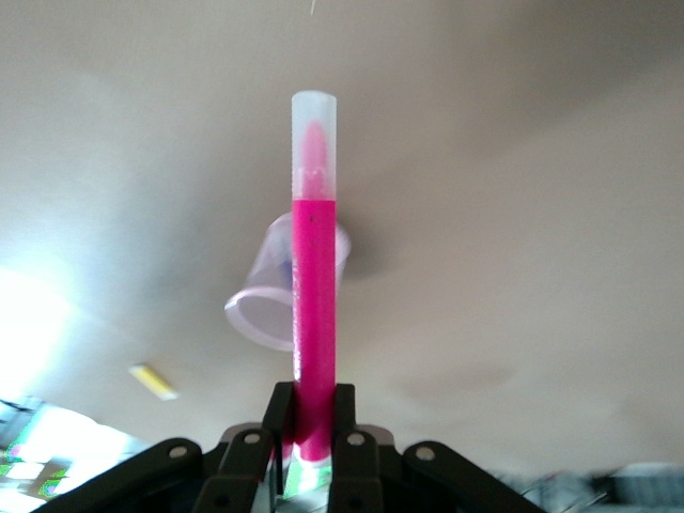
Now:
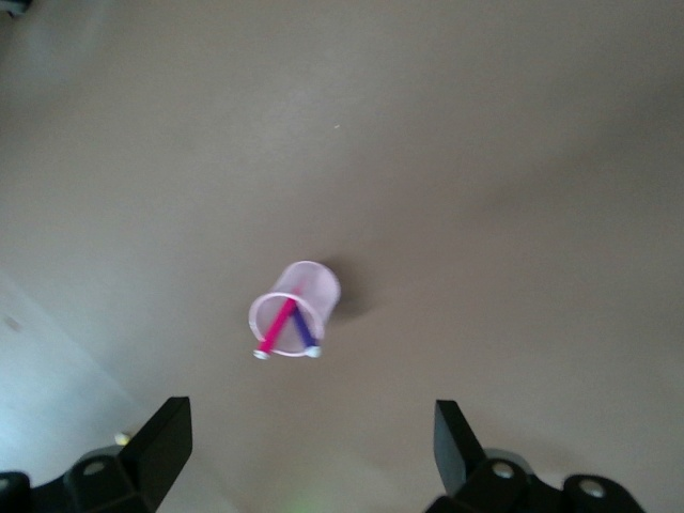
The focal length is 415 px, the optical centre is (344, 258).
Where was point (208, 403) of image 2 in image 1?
[216, 347]
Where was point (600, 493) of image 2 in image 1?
on the gripper
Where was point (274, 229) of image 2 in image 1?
[242, 174]
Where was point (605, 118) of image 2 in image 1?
out of view
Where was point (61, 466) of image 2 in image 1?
[95, 384]
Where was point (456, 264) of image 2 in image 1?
[522, 214]
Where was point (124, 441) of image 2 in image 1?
[143, 373]
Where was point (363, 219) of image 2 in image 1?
[375, 157]
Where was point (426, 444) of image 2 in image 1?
[465, 384]
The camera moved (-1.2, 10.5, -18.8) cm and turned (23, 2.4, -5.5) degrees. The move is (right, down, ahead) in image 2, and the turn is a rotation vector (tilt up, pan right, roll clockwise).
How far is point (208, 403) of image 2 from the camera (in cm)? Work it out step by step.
Match in image 1: (216, 347)
Lens distortion: small
Corrected for the turn = (216, 347) rotated by (-23, -2.4, 5.5) degrees = (151, 535)
Parallax in y = 535 - 403 = 132 px
Pixels from centre = 535 - 258 = 277 px
Depth = (focal length * move down - pixels from centre * move ahead) / parallax = (415 * 10.5 - 277 * (-18.8)) / 132 = (4357.5 - (-5207.6)) / 132 = 9565.1 / 132 = 72.5 cm
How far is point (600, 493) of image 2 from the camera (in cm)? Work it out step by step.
Match in image 1: it moves with the camera, so can't triangulate
Estimated depth: about 9.3 cm
